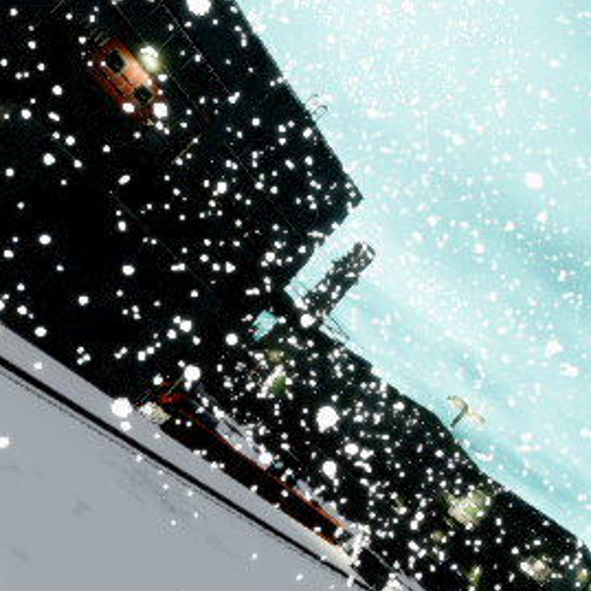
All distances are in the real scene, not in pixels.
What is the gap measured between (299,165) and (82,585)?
28419mm

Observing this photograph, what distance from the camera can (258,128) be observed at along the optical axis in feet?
110

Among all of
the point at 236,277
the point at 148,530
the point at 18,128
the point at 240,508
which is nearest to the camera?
the point at 148,530

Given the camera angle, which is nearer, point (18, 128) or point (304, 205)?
point (18, 128)

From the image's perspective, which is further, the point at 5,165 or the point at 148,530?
the point at 5,165

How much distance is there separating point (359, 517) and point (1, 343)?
44040 mm

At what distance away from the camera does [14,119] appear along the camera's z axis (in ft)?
65.8

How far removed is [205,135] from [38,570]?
25525mm

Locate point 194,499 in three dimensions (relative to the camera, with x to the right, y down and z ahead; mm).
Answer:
(-2787, 5870, 20121)

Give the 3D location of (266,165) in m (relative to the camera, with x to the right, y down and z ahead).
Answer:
(-1.13, -6.05, 34.66)

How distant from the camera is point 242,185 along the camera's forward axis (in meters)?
34.1

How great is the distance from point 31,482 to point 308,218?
27.0 meters

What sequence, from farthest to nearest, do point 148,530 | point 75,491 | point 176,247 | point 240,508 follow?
point 176,247
point 240,508
point 148,530
point 75,491

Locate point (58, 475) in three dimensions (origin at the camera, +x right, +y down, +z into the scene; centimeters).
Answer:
(-412, 323, 1285)

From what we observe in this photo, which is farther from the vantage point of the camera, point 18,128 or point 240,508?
point 240,508

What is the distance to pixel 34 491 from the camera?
1119 cm

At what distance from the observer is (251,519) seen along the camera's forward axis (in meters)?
23.8

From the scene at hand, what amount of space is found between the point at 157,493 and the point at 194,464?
7060 mm

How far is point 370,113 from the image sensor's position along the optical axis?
971 cm

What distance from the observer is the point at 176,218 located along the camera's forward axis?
32865mm

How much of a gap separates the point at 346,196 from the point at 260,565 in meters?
23.1

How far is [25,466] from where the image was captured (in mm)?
11961

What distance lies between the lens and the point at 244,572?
1637 centimetres
